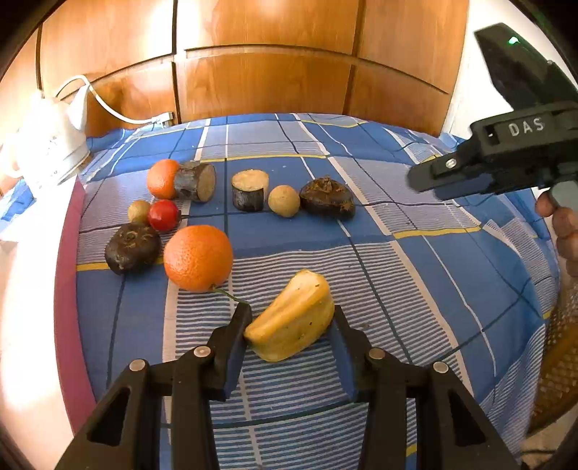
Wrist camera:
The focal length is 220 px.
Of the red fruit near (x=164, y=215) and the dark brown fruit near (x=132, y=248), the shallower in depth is the dark brown fruit.
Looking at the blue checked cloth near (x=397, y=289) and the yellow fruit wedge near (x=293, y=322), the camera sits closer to the yellow fruit wedge.
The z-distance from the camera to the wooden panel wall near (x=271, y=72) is 0.349 m.
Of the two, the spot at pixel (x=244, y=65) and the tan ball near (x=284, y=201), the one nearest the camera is the tan ball near (x=284, y=201).
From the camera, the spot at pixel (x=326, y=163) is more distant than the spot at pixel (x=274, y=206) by 0.086 m.
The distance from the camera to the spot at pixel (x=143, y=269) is 0.131 m.
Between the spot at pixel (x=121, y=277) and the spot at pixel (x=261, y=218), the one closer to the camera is the spot at pixel (x=121, y=277).
